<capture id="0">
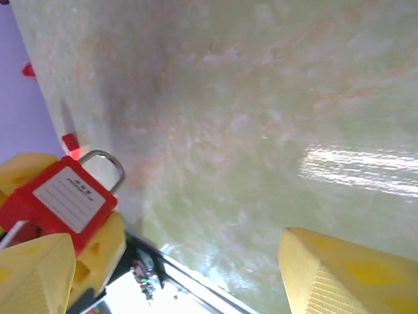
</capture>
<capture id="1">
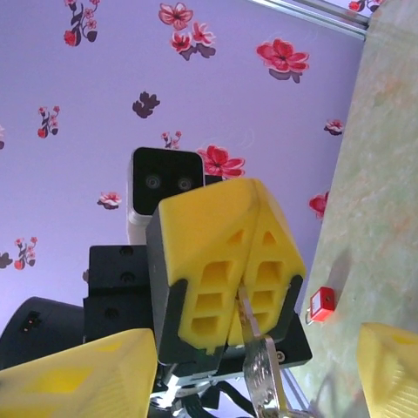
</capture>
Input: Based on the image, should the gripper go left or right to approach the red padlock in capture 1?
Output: right
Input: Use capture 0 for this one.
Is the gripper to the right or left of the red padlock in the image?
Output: right
